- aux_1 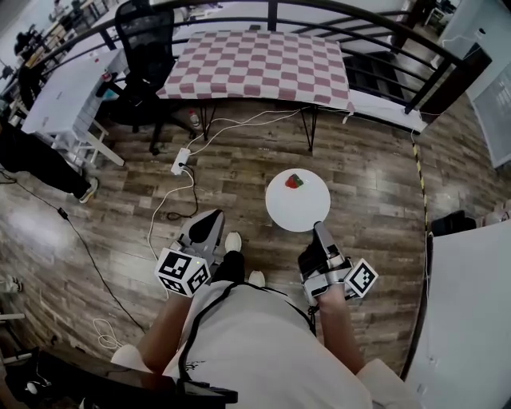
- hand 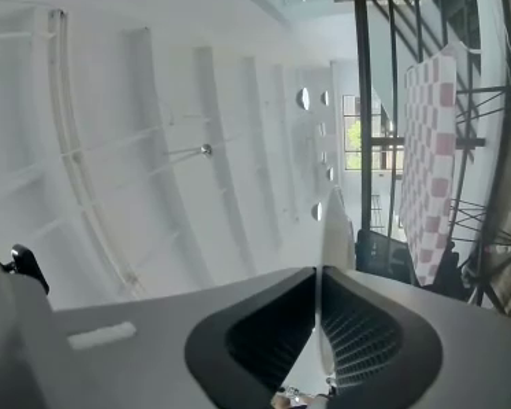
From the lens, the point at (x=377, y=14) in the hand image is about 68.4 in away.
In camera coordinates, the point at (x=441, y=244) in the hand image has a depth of 28.7 in.
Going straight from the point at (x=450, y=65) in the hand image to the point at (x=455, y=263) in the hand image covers 47.9 in.
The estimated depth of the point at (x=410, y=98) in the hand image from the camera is 34.1 in.
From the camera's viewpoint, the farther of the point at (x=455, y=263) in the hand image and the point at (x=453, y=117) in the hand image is the point at (x=455, y=263) in the hand image.
